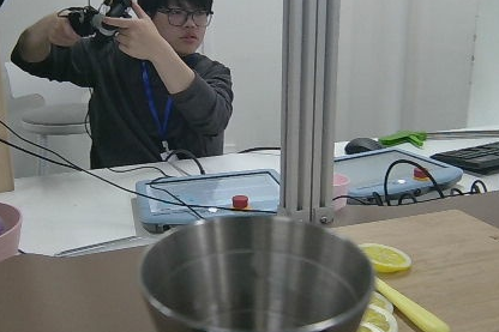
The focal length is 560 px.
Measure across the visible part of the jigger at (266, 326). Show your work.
True size ≈ 3.7 cm
Edge pixels: (156, 326), (356, 326)
Size in pixels = 356 − 156 = 200 px
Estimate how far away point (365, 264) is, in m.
0.114
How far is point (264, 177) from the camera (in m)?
1.134
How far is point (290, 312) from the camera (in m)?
0.136
